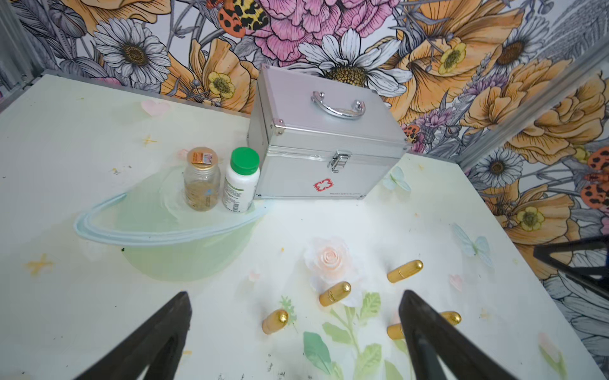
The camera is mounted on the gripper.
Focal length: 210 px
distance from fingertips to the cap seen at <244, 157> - 23.8 centimeters.
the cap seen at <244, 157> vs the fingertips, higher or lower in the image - Higher.
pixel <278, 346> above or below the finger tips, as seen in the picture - Below.
